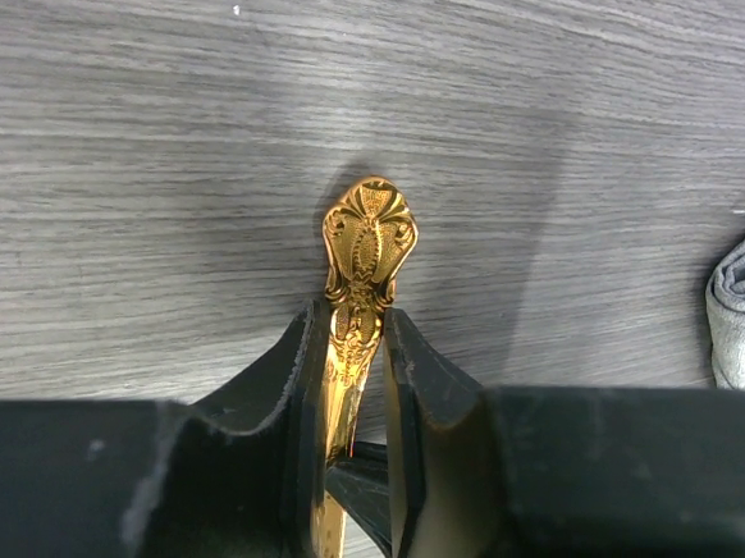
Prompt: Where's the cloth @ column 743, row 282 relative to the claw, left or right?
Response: right

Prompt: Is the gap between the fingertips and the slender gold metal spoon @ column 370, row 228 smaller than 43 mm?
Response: yes

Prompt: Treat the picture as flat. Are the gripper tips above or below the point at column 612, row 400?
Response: above

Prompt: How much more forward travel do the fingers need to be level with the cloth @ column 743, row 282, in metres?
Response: 0.049 m

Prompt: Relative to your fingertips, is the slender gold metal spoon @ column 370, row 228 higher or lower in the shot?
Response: higher

